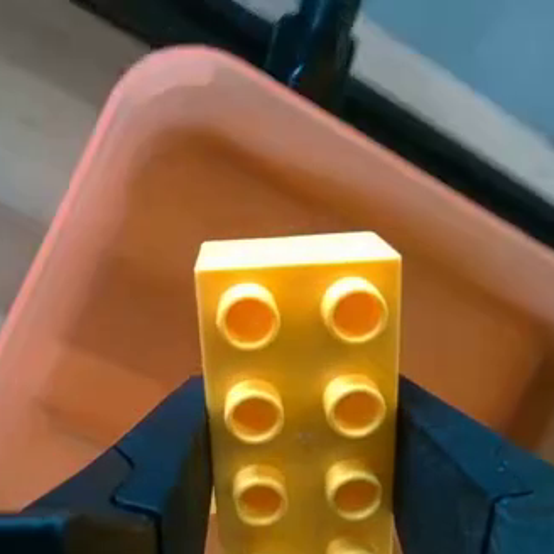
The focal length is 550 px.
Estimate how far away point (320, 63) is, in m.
0.153
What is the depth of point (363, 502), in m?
0.091
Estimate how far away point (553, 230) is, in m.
0.197
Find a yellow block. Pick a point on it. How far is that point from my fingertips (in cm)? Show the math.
Where the fingertips would meet: pixel (296, 399), depth ≈ 10.9 cm
Yellow block: pixel (296, 293), depth ≈ 8.3 cm
Forward = object depth − fingertip depth = 8.3 − 10.9 = -2.6 cm
Right of the fingertips ≈ -0.3 cm
Down from the fingertips ≈ -2.0 cm
Distance = √(forward² + right² + down²) = √((-2.6)² + (-0.3)² + (-2.0)²) = 3.3 cm
